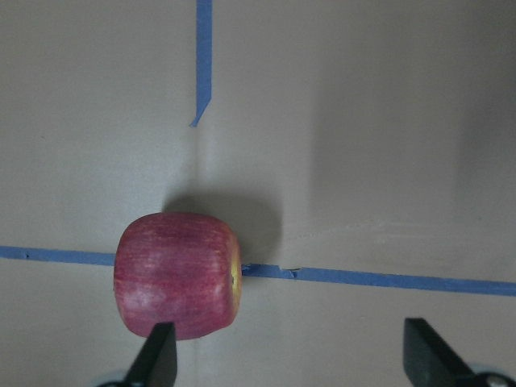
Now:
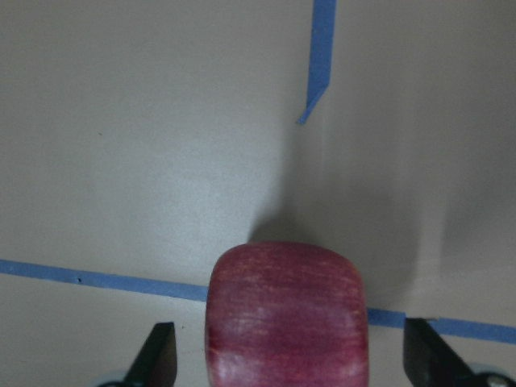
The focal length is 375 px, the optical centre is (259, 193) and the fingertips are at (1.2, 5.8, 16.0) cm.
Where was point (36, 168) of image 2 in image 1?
out of view
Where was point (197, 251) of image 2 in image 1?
[121, 226]
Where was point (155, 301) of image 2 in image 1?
[90, 269]
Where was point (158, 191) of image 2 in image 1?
[89, 180]
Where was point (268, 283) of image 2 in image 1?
[158, 235]
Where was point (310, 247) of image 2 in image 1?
[198, 215]
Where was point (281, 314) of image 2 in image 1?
[165, 254]
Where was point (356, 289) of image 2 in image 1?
[221, 237]
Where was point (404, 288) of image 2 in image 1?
[275, 246]
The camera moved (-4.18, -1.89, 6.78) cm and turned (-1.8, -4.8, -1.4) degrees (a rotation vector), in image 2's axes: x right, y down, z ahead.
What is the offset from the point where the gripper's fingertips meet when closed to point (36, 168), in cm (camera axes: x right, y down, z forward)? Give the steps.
Same point in image 1: out of view, so can't triangulate
Depth by eye ≈ 21.7 cm
Right of the camera = (x - centre x) · depth / focal length = (36 - 259) · 21.7 / 375 = -12.9 cm
Down from the camera = (y - centre y) · depth / focal length = (168 - 193) · 21.7 / 375 = -1.4 cm
Offset = (right, down, depth) - fingertips = (-12.9, -1.4, 21.7) - (1.2, 5.8, 16.0) = (-14.1, -7.2, 5.7) cm
Between the fingers? no
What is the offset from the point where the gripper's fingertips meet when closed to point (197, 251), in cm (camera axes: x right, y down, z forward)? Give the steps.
Same point in image 1: (121, 226)
Lens distortion: small
Corrected for the turn = (121, 226) rotated by (1.8, 4.8, 1.4) degrees = (155, 211)
Disparity in x = 155 - 197 = -42 px
Pixels from centre = 155 - 259 = -104 px
Depth = (focal length · move right - pixels from centre · move ahead) / disparity = (375 · (-4.18) - (-104) · 6.78) / (-42) = (-1567.5 - (-705.12)) / (-42) = -862.38 / (-42) = 20.5 cm
Right of the camera = (x - centre x) · depth / focal length = (197 - 259) · 20.5 / 375 = -3.4 cm
Down from the camera = (y - centre y) · depth / focal length = (251 - 193) · 20.5 / 375 = 3.2 cm
Offset = (right, down, depth) - fingertips = (-3.4, 3.2, 20.5) - (1.2, 5.8, 16.0) = (-4.6, -2.6, 4.5) cm
Between the fingers? no
